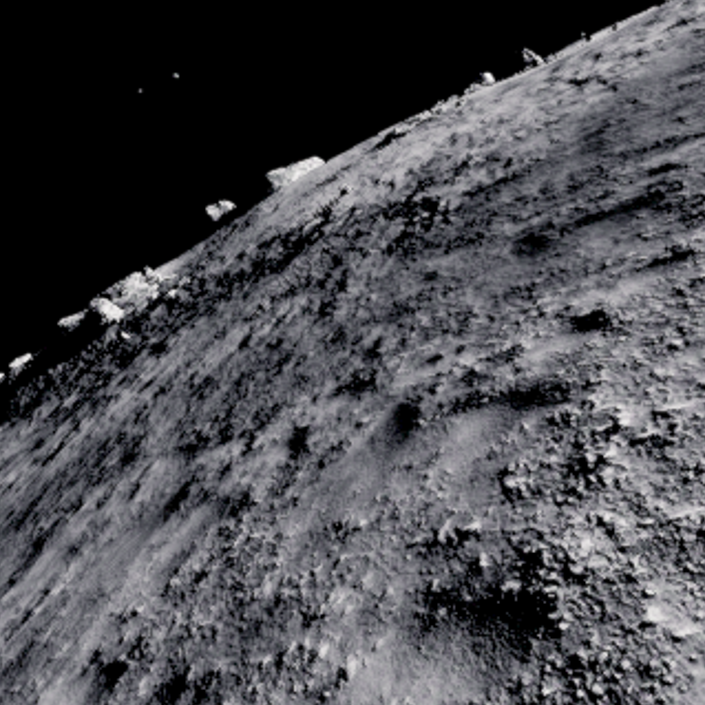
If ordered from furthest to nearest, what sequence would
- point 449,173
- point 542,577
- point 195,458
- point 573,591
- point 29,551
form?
1. point 449,173
2. point 29,551
3. point 195,458
4. point 542,577
5. point 573,591

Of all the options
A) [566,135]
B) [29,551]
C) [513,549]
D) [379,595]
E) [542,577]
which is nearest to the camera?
[542,577]

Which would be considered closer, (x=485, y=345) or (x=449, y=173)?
(x=485, y=345)

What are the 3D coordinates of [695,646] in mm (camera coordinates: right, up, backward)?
(1147, -946, -2569)

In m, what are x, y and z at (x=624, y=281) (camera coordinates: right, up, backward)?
(2.53, 0.69, -6.49)

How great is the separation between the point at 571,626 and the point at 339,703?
1280 mm

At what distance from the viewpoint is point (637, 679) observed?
2628 millimetres

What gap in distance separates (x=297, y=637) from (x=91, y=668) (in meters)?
2.91

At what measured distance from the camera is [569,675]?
9.40ft

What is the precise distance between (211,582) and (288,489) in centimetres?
118

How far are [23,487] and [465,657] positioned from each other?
17.5 metres

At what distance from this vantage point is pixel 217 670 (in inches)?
196

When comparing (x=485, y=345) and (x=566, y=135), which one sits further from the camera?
(x=566, y=135)

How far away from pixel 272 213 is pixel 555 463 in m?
41.8

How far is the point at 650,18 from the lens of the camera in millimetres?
24192

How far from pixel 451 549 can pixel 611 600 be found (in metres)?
1.29

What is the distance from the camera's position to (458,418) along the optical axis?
5.89 meters

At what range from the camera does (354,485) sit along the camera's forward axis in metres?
6.21

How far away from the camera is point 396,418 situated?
701 cm

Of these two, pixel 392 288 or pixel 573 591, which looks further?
pixel 392 288

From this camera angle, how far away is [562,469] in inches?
163

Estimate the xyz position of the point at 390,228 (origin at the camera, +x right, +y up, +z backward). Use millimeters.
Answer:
(975, 3261, -17908)

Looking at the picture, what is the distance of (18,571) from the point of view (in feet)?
38.7
